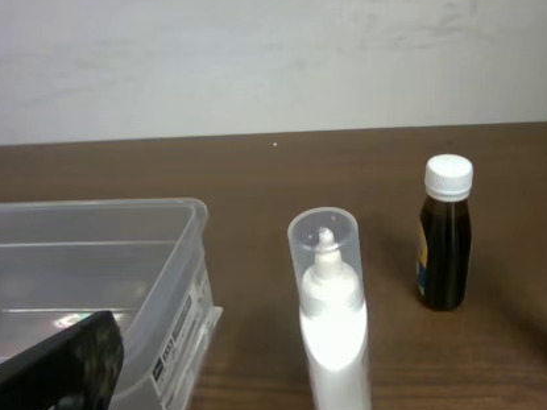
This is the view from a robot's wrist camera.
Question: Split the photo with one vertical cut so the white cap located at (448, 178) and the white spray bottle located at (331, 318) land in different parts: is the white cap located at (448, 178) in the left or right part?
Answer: right

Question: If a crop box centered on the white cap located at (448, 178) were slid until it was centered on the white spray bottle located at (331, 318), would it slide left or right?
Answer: left

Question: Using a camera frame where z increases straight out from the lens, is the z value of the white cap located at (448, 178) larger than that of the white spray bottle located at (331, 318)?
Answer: yes

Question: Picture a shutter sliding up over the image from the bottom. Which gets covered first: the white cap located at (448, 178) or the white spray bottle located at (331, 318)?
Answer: the white spray bottle

